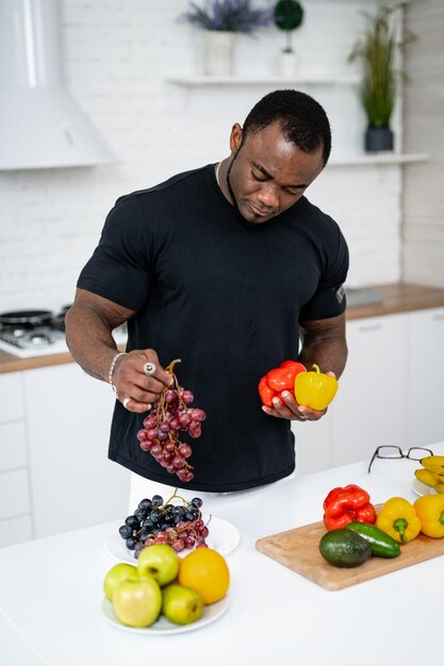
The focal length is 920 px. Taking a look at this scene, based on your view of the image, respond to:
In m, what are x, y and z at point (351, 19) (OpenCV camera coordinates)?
(0.65, -1.58, 4.61)

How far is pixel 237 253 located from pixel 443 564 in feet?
2.71

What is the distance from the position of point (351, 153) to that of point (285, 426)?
110 inches

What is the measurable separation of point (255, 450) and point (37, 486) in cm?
145

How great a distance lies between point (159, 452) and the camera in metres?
1.71

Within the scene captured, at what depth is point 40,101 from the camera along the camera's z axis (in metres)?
3.47

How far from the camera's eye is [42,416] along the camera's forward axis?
334 cm

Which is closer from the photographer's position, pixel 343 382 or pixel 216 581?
pixel 216 581

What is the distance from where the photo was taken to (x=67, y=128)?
3490 mm

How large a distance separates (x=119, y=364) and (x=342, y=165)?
3198 millimetres

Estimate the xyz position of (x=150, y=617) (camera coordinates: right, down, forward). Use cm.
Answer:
(-11, 44, 142)

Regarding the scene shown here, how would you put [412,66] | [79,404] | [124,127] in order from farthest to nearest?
[412,66]
[124,127]
[79,404]

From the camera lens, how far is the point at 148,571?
146 centimetres

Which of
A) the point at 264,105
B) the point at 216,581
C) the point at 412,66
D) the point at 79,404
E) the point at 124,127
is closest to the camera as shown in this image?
the point at 216,581

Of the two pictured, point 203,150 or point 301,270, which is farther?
point 203,150

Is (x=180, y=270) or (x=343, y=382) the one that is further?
(x=343, y=382)

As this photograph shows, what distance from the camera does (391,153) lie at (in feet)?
15.6

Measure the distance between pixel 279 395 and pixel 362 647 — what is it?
0.71 m

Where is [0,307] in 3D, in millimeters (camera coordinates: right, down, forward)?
(-929, -105, 3852)

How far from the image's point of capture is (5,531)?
3.33m

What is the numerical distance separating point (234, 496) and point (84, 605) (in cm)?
64

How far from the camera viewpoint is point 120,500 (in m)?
3.58

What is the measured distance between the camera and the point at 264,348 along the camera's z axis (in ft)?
7.06
